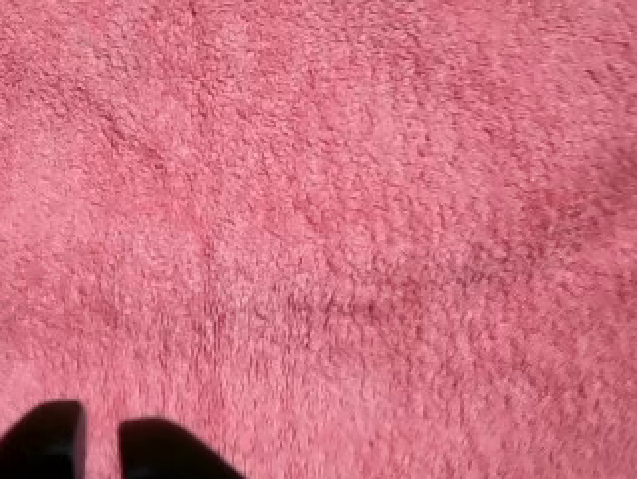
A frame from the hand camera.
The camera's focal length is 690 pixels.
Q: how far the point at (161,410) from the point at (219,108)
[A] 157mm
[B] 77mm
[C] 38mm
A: B
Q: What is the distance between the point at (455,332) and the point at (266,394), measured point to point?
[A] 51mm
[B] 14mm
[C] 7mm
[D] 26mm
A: A
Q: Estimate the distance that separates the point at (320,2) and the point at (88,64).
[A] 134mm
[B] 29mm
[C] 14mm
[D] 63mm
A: D
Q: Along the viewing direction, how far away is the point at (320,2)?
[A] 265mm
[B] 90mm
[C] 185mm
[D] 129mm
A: C
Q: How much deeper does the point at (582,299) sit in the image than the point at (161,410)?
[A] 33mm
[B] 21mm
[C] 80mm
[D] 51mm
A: A
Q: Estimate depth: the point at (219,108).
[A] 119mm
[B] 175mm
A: B
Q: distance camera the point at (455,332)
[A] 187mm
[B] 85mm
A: A
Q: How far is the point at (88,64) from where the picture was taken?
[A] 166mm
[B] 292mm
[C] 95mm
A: A
